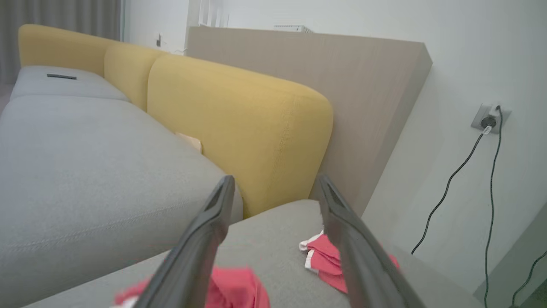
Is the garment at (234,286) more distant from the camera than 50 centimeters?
No.
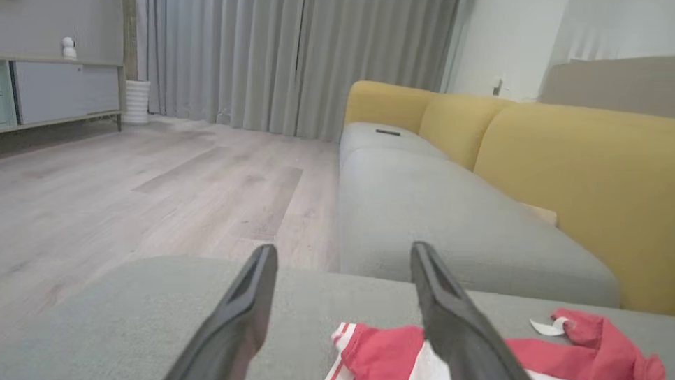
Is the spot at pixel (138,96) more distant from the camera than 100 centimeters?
Yes.
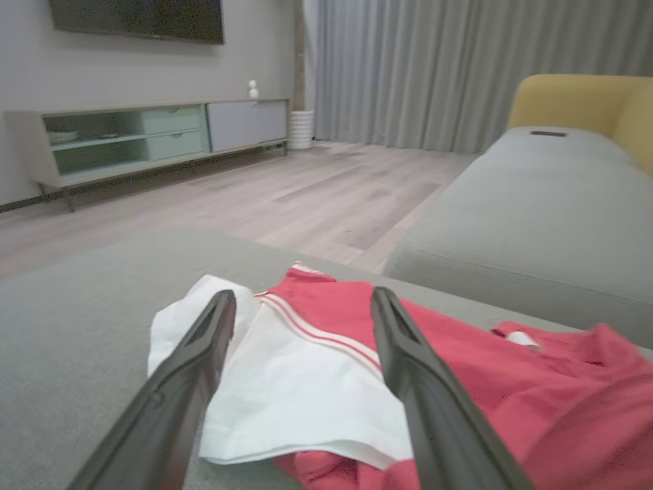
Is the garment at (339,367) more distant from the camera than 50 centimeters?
No.
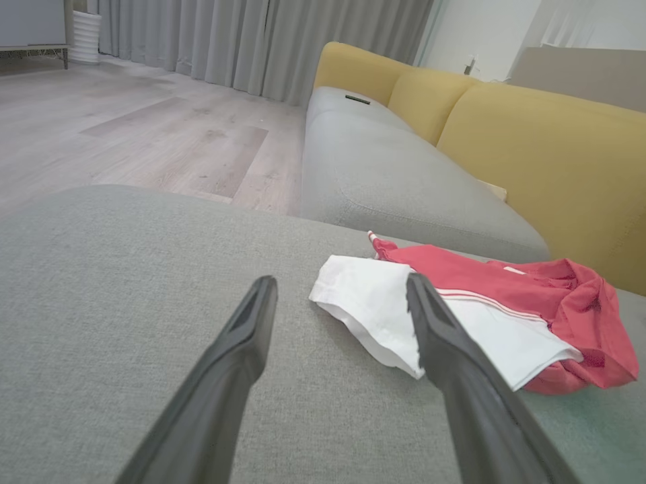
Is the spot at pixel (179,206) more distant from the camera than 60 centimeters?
No.
